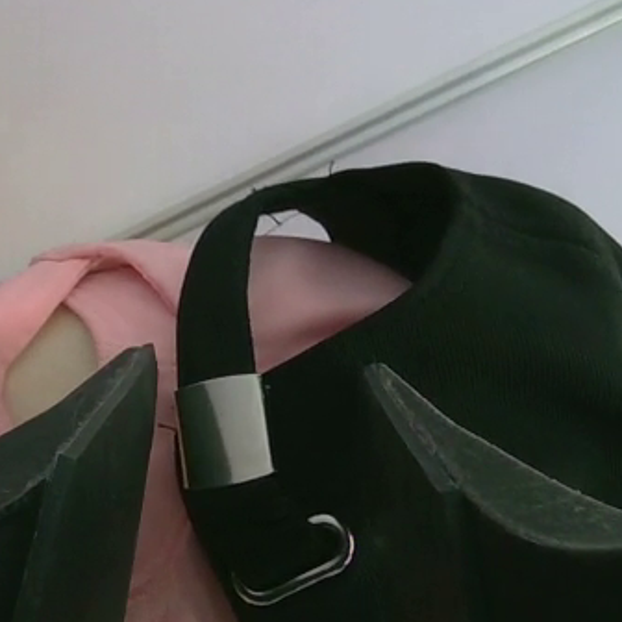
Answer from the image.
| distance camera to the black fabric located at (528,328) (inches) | 6.9 |
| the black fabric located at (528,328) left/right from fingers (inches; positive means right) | +2.6 |
